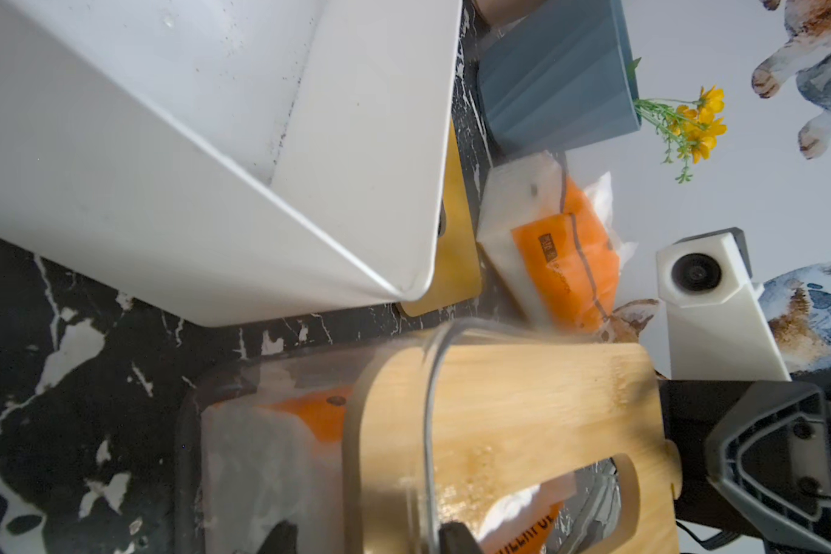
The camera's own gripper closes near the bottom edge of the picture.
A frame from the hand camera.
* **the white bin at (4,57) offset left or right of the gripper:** left: 4.9 centimeters
